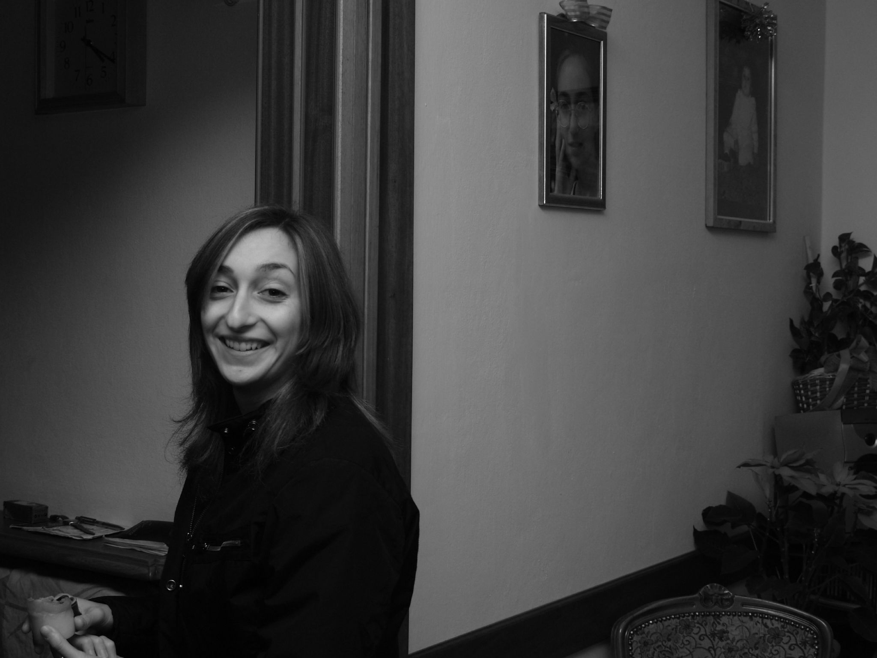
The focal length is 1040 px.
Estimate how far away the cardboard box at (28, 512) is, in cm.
335.2
